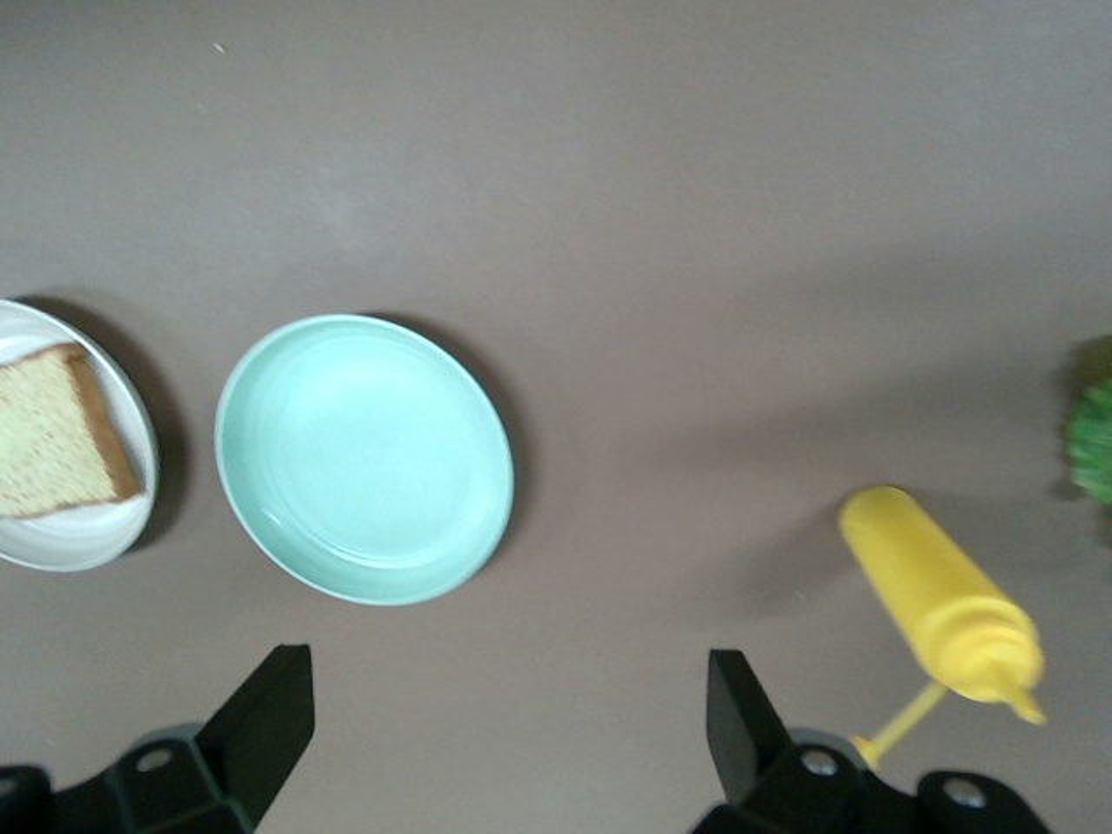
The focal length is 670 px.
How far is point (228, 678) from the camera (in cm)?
53.4
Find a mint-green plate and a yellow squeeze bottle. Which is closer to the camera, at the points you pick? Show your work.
Mint-green plate: pixel (365, 461), depth ~ 45.4 cm
Yellow squeeze bottle: pixel (970, 638), depth ~ 28.2 cm
Depths: 28.2 < 45.4
Answer: yellow squeeze bottle
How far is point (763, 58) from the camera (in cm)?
35.7
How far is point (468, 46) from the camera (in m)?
0.38
